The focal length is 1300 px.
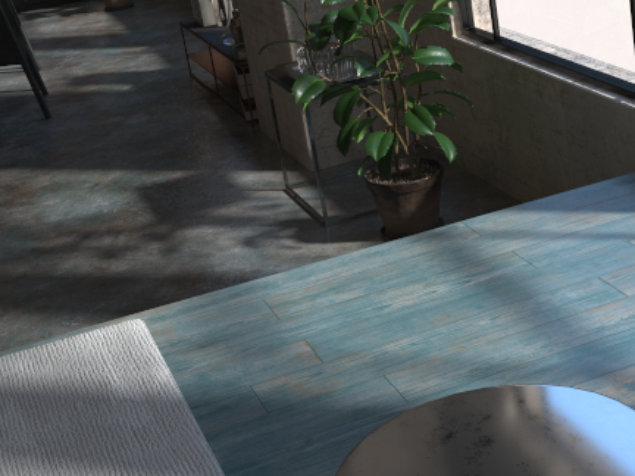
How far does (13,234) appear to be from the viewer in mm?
6051

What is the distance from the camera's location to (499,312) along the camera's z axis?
10.9 feet

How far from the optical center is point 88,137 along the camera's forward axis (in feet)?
24.4

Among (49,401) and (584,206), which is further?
(584,206)

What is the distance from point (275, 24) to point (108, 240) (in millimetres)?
1269

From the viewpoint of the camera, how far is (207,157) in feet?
21.9

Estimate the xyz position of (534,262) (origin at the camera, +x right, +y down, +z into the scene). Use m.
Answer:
(0.60, 0.07, 3.58)

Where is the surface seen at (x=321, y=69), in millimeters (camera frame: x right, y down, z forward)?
(15, -690, 5347)

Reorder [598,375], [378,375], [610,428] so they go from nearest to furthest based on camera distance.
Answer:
[610,428] < [598,375] < [378,375]

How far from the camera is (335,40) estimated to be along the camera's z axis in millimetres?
5484

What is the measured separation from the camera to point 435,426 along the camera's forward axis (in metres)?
1.88

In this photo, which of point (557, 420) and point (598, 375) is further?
point (598, 375)

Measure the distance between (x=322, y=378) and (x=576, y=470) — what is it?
1.49 meters

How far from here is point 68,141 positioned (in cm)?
743

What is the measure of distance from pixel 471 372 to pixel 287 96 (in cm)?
339

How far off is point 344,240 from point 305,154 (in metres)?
1.04

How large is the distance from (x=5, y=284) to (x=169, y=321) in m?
2.01

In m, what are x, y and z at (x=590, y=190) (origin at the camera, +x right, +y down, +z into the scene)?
(0.85, -0.15, 4.03)

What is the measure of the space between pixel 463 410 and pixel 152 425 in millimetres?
1325

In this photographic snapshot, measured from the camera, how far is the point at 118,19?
427 inches

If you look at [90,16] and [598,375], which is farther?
[90,16]

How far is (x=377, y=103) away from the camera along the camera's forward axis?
20.3 feet

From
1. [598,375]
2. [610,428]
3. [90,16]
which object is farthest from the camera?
[90,16]
